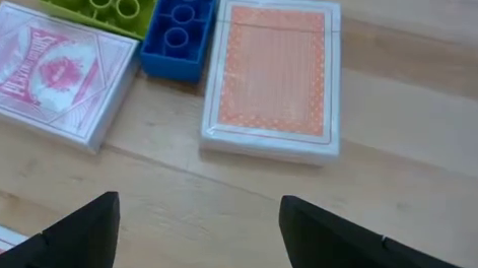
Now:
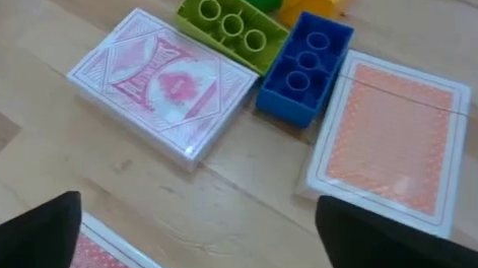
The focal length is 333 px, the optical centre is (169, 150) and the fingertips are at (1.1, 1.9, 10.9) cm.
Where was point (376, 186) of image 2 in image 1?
[267, 121]
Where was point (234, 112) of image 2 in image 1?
[122, 84]
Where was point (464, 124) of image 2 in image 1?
[338, 40]
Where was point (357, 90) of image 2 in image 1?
[235, 32]
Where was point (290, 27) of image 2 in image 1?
out of view
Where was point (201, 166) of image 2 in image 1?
[105, 147]
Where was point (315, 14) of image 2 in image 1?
out of view
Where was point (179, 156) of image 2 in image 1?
[75, 143]
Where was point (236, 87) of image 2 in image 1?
[118, 59]
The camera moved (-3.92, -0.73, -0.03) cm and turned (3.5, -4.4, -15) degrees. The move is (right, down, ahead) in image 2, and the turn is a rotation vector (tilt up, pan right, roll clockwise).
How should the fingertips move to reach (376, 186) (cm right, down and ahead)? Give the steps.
In image 1: (267, 121)
Lens distortion: small
With the camera's turn undone = (267, 121) rotated by (-3.5, 4.4, 15) degrees = (297, 171)
Disparity in x = 297 - 376 = -79 px
Pixels from centre = 297 - 169 = 128 px
Depth = (focal length * move right - pixels from centre * move ahead) / disparity = (333 * (-3.92) - 128 * (-0.03)) / (-79) = (-1305.36 - (-3.84)) / (-79) = -1301.52 / (-79) = 16.5 cm
Right of the camera = (x - centre x) * depth / focal length = (376 - 169) * 16.5 / 333 = 10.3 cm
Down from the camera = (y - centre y) * depth / focal length = (186 - 150) * 16.5 / 333 = 1.8 cm
From the fingertips = (right, down, depth) - fingertips = (10.3, 1.8, 16.5) - (1.1, 1.9, 10.9) = (9.2, -0.1, 5.6) cm
Between the fingers? no
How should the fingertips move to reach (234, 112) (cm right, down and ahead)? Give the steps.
In image 1: (122, 84)
Lens distortion: small
With the camera's turn undone = (122, 84) rotated by (-3.5, 4.4, 15) degrees = (164, 99)
Disparity in x = 164 - 234 = -70 px
Pixels from centre = 164 - 169 = -5 px
Depth = (focal length * move right - pixels from centre * move ahead) / disparity = (333 * (-3.92) - (-5) * (-0.03)) / (-70) = (-1305.36 - 0.15) / (-70) = -1305.51 / (-70) = 18.7 cm
Right of the camera = (x - centre x) * depth / focal length = (234 - 169) * 18.7 / 333 = 3.7 cm
Down from the camera = (y - centre y) * depth / focal length = (112 - 150) * 18.7 / 333 = -2.1 cm
From the fingertips = (right, down, depth) - fingertips = (3.7, -2.1, 18.7) - (1.1, 1.9, 10.9) = (2.6, -4.0, 7.8) cm
Between the fingers? no
